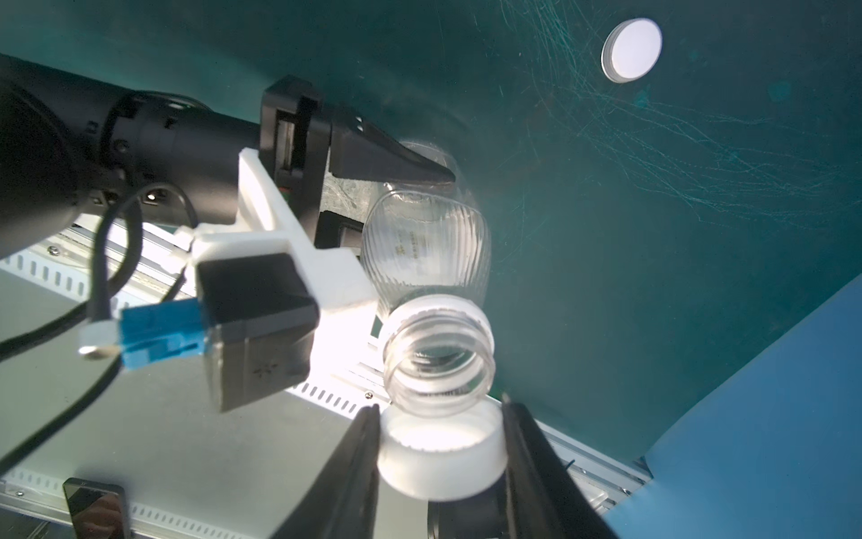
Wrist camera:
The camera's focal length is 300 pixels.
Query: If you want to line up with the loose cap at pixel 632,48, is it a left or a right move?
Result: That's right.
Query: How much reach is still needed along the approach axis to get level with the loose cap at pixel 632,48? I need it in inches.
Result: 8.6 in in the pointing direction.
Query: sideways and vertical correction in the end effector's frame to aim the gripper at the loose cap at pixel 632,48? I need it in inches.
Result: Shift 5.9 in right and 4.5 in up.
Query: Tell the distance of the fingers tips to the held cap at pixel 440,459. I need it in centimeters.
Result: The gap is 1.9 cm.
